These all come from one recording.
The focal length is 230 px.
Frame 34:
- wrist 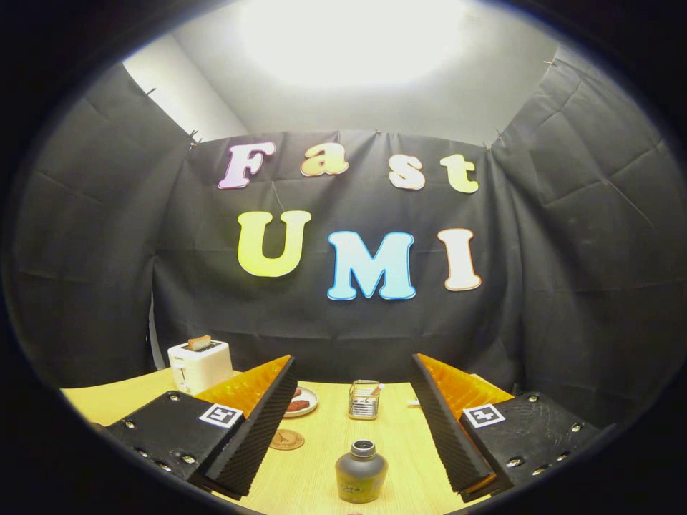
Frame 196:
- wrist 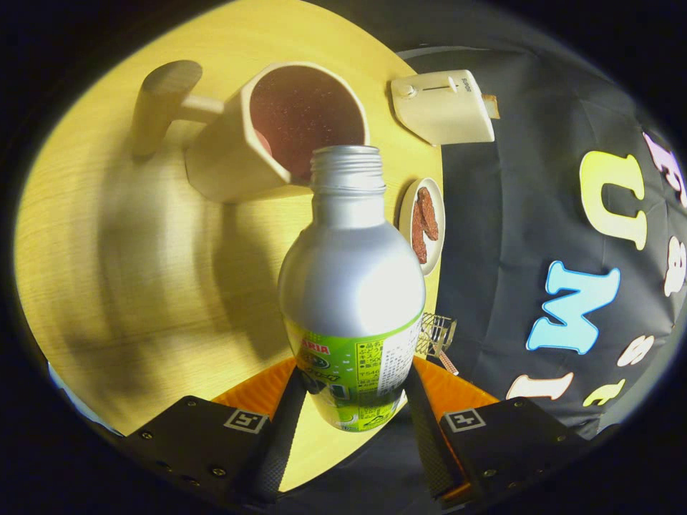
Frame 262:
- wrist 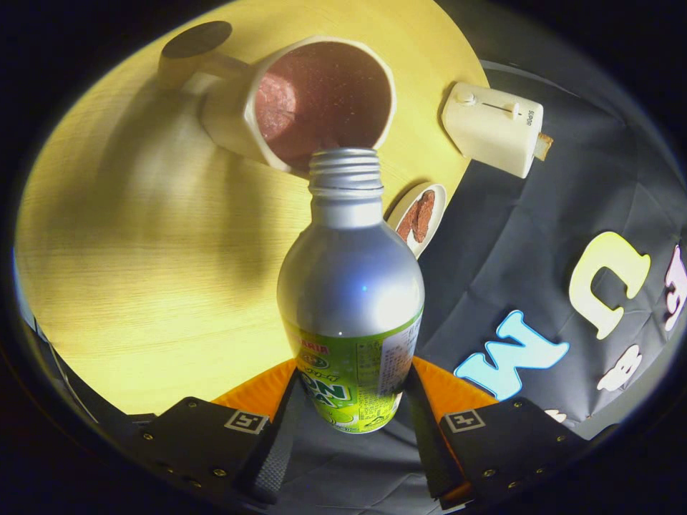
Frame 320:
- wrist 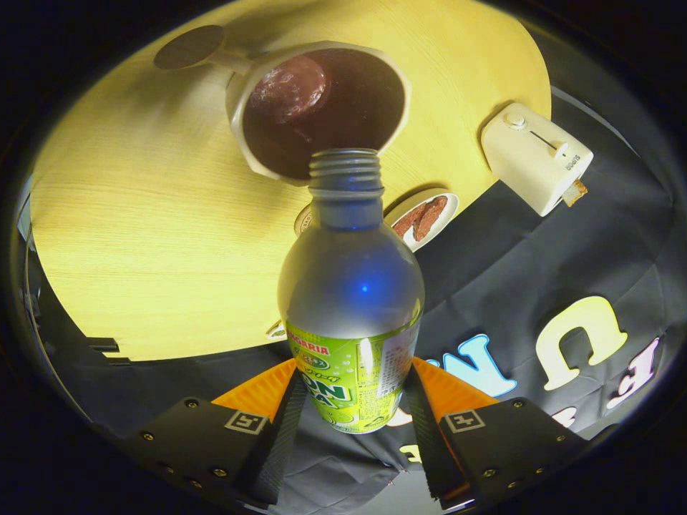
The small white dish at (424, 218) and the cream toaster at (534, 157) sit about 27.6 centimeters from each other.
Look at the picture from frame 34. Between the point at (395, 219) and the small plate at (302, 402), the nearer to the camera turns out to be the small plate at (302, 402).
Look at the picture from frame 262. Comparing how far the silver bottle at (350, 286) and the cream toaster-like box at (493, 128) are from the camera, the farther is the cream toaster-like box.
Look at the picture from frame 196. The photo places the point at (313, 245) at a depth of 8.3 centimeters.
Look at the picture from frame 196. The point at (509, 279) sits 55.3 centimeters from the camera.
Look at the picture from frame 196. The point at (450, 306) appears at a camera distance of 67.1 centimeters.
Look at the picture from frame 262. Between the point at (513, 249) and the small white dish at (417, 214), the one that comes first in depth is the small white dish at (417, 214).
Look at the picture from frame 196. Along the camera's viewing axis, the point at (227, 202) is 18.3 centimeters out.
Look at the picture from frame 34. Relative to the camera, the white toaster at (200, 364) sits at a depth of 46.6 centimeters.
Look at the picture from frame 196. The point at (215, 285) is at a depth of 18.9 centimeters.
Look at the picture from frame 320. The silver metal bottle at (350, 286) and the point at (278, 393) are 7.6 centimeters apart.
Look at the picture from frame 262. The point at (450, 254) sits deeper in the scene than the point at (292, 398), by 54.2 centimeters.
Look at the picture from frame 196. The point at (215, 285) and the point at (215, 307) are 2.4 centimeters apart.
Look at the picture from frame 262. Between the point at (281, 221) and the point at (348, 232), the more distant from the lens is the point at (281, 221).
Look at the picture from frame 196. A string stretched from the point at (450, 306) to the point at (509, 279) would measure 21.1 centimeters.
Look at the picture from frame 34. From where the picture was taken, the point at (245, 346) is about 82.1 centimeters away.
